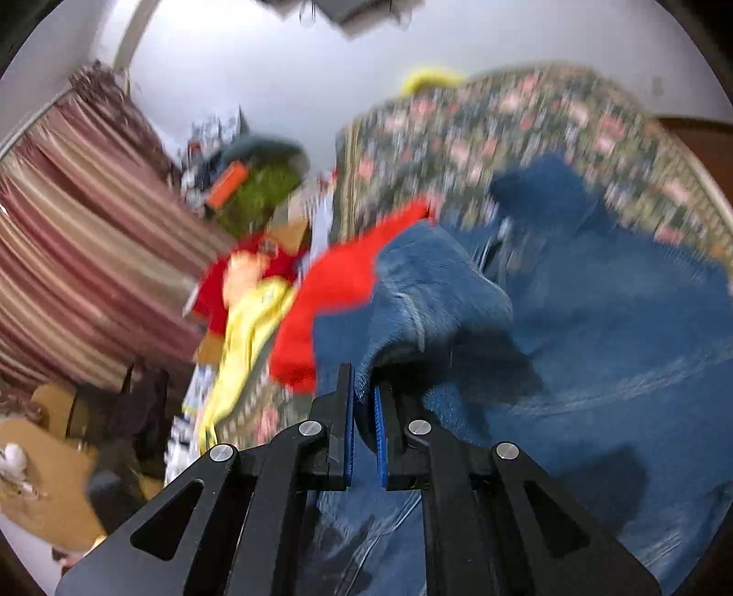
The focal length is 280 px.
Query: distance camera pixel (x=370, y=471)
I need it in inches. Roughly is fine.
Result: 9
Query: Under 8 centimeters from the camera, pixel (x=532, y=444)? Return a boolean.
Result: False
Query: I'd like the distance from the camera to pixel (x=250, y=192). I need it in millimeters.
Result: 1419
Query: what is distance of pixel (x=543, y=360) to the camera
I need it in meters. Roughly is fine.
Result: 0.19
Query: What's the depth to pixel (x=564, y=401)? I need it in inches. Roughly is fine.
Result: 6
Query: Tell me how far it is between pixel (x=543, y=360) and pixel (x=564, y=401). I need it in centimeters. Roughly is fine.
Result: 4
